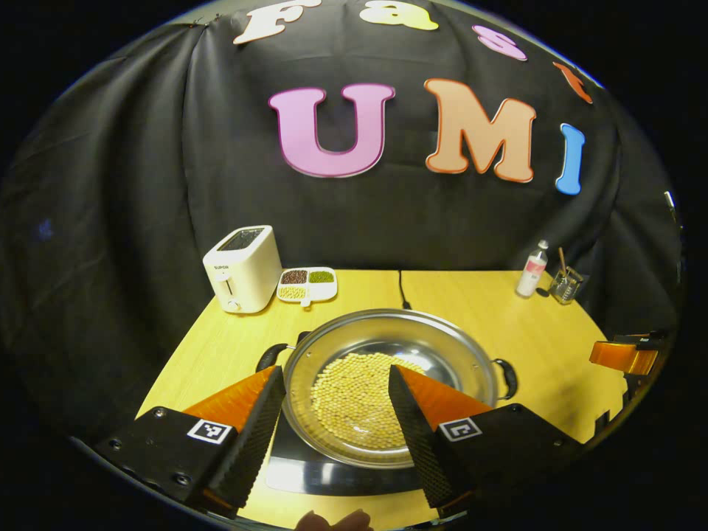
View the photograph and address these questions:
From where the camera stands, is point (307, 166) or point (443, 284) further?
point (443, 284)

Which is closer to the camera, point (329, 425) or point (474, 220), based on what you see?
point (329, 425)

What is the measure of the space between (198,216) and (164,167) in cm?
21.7

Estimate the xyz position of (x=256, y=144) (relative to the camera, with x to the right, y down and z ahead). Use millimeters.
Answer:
(-250, -366, 509)

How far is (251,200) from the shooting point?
1.943 feet

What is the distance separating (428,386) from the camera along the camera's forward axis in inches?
4.56

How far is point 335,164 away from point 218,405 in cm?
59.3

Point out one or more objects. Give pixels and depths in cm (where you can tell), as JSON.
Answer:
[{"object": "black induction cooktop", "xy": [334, 476]}, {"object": "white toaster", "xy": [242, 269], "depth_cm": 43.9}, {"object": "steel pot", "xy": [452, 354], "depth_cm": 33.3}]

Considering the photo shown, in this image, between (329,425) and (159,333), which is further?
(159,333)

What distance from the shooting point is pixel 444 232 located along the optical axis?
0.641 m

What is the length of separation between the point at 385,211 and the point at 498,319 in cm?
43.5

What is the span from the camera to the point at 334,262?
709 mm

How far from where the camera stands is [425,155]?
1.697 feet

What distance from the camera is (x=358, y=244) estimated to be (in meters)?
0.671

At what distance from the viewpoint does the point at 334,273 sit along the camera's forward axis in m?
0.660

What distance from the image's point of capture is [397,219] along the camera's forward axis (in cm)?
62.3

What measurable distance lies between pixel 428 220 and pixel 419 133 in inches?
10.51

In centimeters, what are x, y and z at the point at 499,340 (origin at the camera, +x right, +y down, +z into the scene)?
(33.2, 18.7, 43.4)
